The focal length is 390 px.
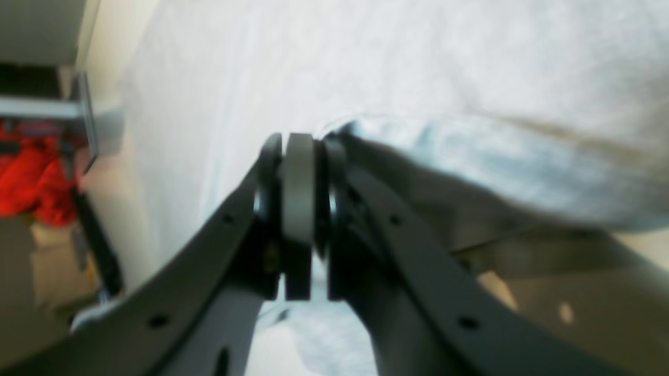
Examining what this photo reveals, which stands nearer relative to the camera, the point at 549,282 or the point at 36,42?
the point at 549,282

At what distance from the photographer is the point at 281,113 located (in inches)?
12.55

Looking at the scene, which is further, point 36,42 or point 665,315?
point 36,42

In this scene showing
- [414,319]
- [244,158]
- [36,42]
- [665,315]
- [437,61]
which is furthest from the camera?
[36,42]

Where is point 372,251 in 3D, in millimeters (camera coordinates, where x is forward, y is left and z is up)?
(80, -8, -13)

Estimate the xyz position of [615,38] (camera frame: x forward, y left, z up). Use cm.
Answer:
(15.2, -10.6, 5.6)

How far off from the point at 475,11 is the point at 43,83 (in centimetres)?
124.2

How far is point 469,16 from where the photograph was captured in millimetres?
193

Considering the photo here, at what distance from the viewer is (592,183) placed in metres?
0.148

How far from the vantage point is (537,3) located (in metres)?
0.171

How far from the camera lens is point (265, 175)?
9.7 centimetres

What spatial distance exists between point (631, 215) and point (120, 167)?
0.823 metres

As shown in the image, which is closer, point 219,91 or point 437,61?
point 437,61

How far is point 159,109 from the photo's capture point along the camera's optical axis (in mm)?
539

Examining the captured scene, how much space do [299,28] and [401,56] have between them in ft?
0.324

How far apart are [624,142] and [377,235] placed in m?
0.125

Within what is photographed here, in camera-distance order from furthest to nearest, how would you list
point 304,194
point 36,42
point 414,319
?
point 36,42 > point 304,194 > point 414,319

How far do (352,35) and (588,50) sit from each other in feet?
0.442

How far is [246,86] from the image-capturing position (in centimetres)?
35.4

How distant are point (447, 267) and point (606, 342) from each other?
0.409 ft

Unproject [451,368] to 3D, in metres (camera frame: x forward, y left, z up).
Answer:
(0.056, -0.016, -0.025)

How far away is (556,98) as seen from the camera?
0.168m

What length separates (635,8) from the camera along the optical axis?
5.78 inches
